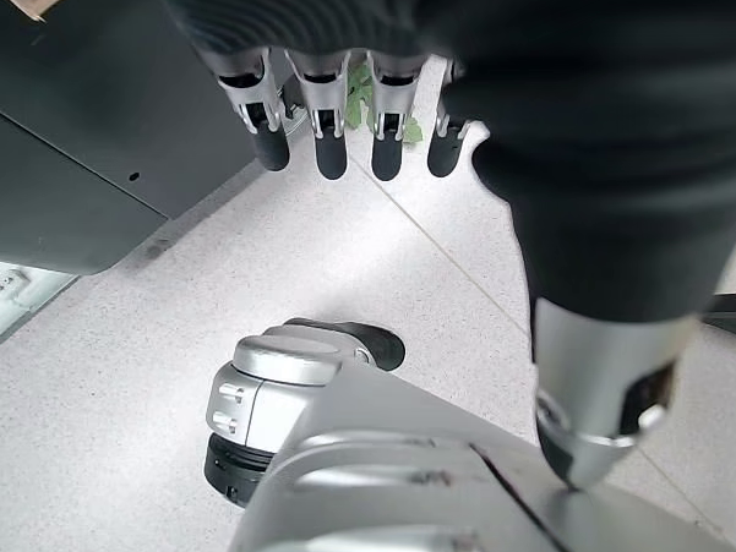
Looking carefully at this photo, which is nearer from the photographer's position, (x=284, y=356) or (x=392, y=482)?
(x=392, y=482)

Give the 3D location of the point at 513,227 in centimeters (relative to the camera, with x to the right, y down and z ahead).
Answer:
(2.6, -0.9, 6.8)

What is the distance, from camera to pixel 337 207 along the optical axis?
724mm

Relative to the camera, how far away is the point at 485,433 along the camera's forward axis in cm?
10.7

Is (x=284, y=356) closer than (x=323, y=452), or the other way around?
(x=323, y=452)

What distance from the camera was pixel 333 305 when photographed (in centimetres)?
67.8

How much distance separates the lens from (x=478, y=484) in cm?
7.8

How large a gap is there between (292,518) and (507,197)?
0.066m

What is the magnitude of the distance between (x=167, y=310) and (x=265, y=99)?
23.71 inches

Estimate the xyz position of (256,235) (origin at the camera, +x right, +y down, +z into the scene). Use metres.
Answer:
(-0.199, -0.072, 0.698)

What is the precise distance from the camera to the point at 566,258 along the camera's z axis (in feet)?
0.197

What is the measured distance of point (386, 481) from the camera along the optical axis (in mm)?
73

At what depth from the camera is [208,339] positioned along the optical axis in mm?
647

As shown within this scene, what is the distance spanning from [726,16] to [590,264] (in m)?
0.032

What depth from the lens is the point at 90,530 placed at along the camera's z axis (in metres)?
0.574

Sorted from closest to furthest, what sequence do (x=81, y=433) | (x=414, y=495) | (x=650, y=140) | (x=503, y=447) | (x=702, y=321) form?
1. (x=650, y=140)
2. (x=414, y=495)
3. (x=503, y=447)
4. (x=81, y=433)
5. (x=702, y=321)

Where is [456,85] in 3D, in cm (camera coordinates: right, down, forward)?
(1.4, -3.1, 6.4)

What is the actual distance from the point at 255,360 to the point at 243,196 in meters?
0.560

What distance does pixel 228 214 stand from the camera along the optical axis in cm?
70.3

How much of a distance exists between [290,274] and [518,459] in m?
0.616

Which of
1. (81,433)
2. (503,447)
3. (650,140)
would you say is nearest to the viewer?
(650,140)

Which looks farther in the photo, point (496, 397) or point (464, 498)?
point (496, 397)

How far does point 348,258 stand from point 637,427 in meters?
0.641
